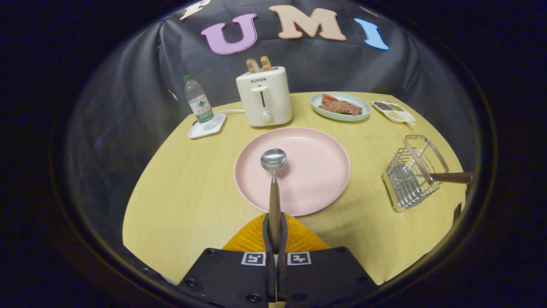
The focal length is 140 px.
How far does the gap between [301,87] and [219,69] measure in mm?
444

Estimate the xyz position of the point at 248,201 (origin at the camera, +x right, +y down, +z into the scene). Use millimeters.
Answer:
(-42, 73, 201)

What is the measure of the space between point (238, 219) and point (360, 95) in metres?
0.77

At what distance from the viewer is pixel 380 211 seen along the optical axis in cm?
17.0

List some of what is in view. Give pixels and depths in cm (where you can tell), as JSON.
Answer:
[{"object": "round wooden table", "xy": [183, 201], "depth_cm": 24.0}, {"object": "small sauce tray", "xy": [393, 111]}, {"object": "wire cutlery holder", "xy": [410, 175]}, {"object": "spoon", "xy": [274, 171]}, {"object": "pink plate", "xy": [316, 171], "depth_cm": 25.2}, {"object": "white toaster", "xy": [263, 96], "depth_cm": 30.4}]

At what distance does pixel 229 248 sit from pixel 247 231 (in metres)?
0.03

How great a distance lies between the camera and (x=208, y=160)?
12.81 inches

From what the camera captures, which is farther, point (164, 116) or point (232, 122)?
point (164, 116)

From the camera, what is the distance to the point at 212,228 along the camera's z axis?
0.19m

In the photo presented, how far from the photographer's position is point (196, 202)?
237 mm

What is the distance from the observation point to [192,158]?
1.123 feet

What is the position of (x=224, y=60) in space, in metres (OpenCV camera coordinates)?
(-0.256, -0.567, 0.490)

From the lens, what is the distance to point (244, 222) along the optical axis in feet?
0.66

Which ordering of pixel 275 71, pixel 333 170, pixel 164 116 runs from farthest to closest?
pixel 164 116 → pixel 275 71 → pixel 333 170

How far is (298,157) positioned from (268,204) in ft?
0.42

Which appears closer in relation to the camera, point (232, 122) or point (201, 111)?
point (201, 111)

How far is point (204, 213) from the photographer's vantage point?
0.22m

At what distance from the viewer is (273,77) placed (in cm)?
27.0
